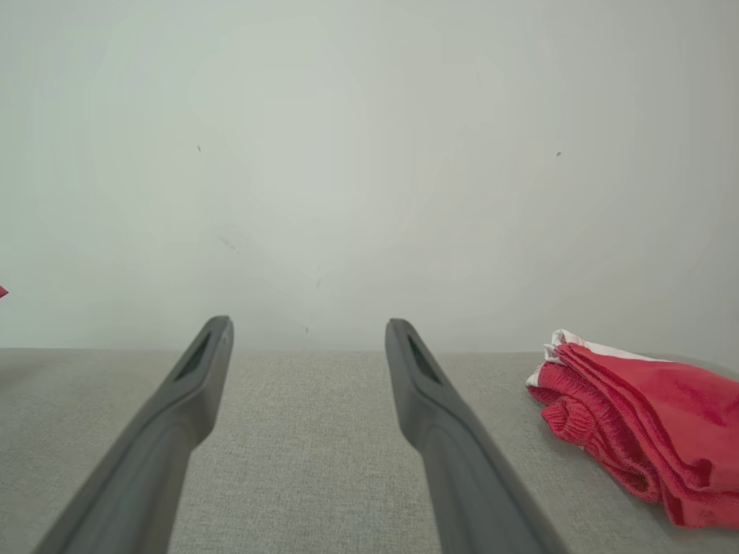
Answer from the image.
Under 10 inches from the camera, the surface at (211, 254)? no
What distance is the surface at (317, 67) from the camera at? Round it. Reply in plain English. Roughly 22 inches from the viewpoint.
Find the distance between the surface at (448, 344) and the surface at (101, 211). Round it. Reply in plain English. Approximately 26 inches.
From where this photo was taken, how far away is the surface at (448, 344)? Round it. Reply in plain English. Maybe 28 inches.
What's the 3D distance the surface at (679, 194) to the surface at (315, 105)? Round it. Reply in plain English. Just about 22 inches.
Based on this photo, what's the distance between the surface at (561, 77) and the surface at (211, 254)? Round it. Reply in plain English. ~24 inches
